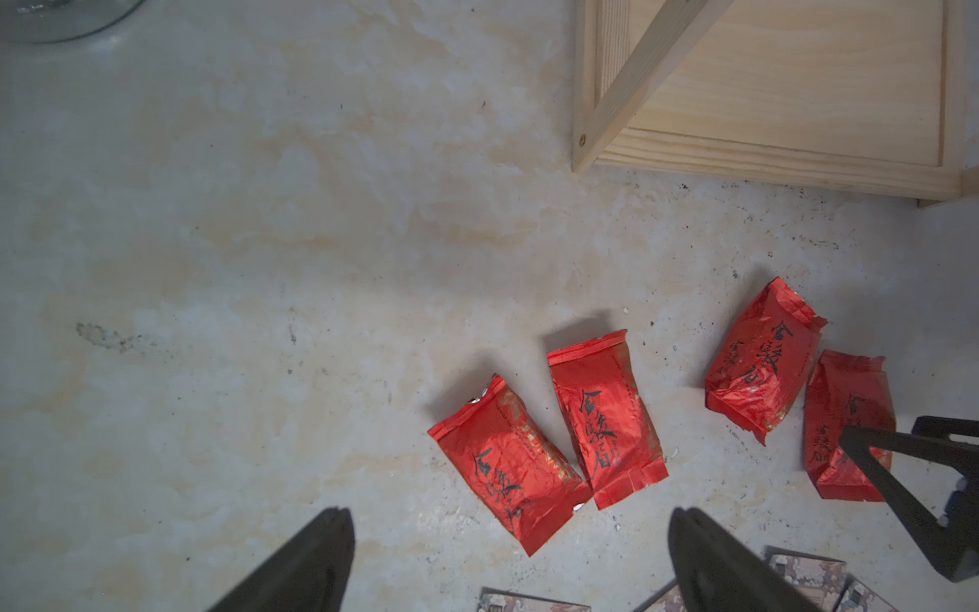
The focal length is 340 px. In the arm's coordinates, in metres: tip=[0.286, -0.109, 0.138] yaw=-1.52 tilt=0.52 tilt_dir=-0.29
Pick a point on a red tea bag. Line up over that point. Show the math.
Red tea bag: at (756, 377)
Spot straight below the gripper: (466, 416)
Offset right in the picture ≈ 0.186 m
Offset up in the picture ≈ 0.020 m
Picture right, in the arm's axes = (cos(yaw), sin(yaw)) = (cos(-1.52), sin(-1.52)) = (0.051, -0.999)
Picture up, in the arm's axes = (-sin(yaw), cos(yaw)) = (0.999, 0.051)
Move = offset right · picture right + offset up · picture up = 0.186 · (0.051, -0.999) + 0.020 · (0.999, 0.051) = (0.029, -0.185) m
Target = tip + move = (0.286, -0.109) + (0.029, -0.185) = (0.315, -0.294) m
Length of the move = √(0.029² + (-0.185)²) = 0.187 m
Lined up already (within 0.02 m)? 0.187 ≥ 0.02, so no
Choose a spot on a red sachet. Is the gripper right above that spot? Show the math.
Red sachet: at (603, 409)
Spot straight below the gripper: (466, 416)
Offset right in the picture ≈ 0.085 m
Offset up in the picture ≈ 0.002 m
Picture right, in the arm's axes = (cos(yaw), sin(yaw)) = (cos(-1.52), sin(-1.52)) = (0.051, -0.999)
Picture up, in the arm's axes = (-sin(yaw), cos(yaw)) = (0.999, 0.051)
Move = offset right · picture right + offset up · picture up = 0.085 · (0.051, -0.999) + 0.002 · (0.999, 0.051) = (0.006, -0.085) m
Target = tip + move = (0.286, -0.109) + (0.006, -0.085) = (0.292, -0.194) m
Length of the move = √(0.006² + (-0.085)²) = 0.085 m
Lined up (within 0.02 m)? 0.085 ≥ 0.02, so no
